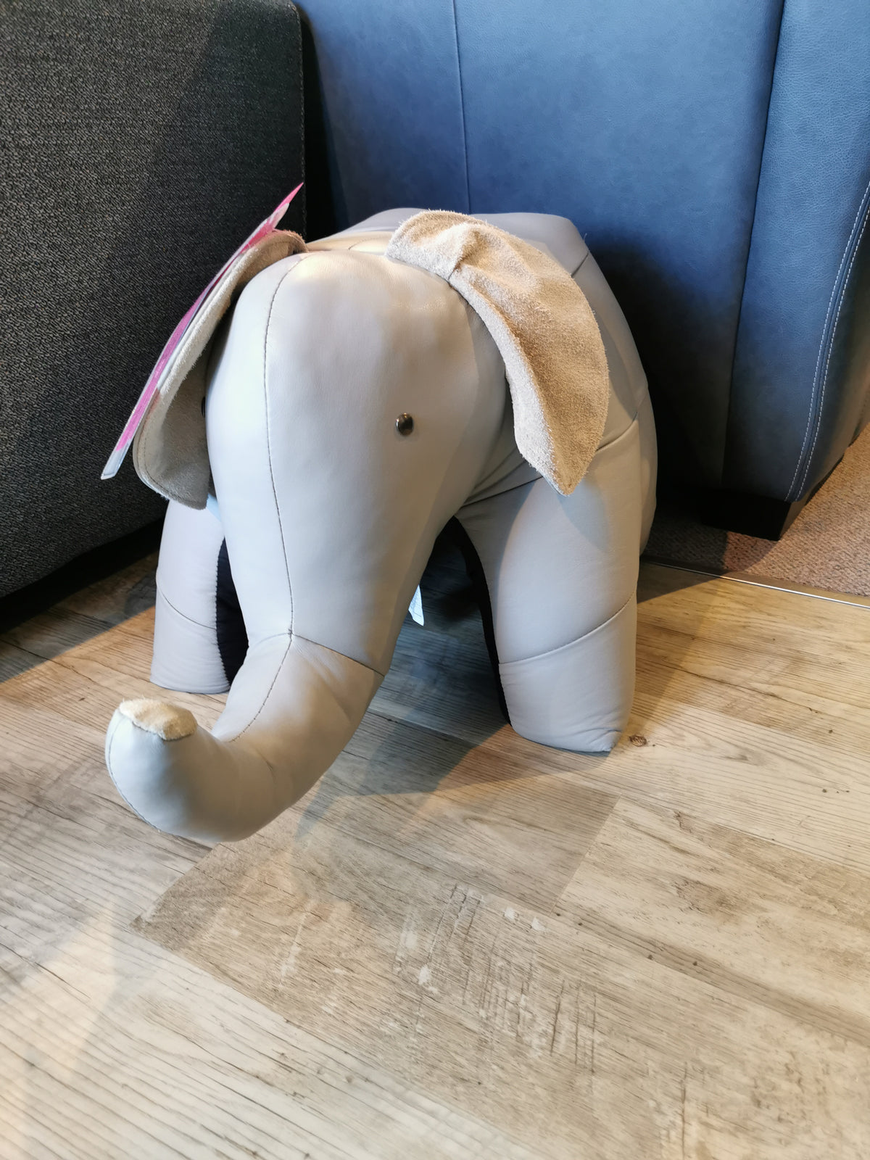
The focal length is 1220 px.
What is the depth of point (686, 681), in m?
1.135
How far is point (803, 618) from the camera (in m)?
1.214
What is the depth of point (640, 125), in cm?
110.8
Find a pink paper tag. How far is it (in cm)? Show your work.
Position in the image: (179, 336)
Edge pixels: (100, 477), (299, 183)
Span in the image = √((299 - 100)² + (477 - 183)²) = 355 px
Real span ≈ 26.0 cm
Distance from the camera = focal length · real span / span in the image = 1220 · 26.0 / 355 = 89.4 cm
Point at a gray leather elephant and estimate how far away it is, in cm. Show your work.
Position in the image: (375, 525)
Edge pixels: (152, 823), (583, 243)
Span in the image = √((583 - 152)² + (823 - 243)²) = 723 px
Real span ≈ 52.5 cm
Distance from the camera = focal length · real span / span in the image = 1220 · 52.5 / 723 = 88.6 cm
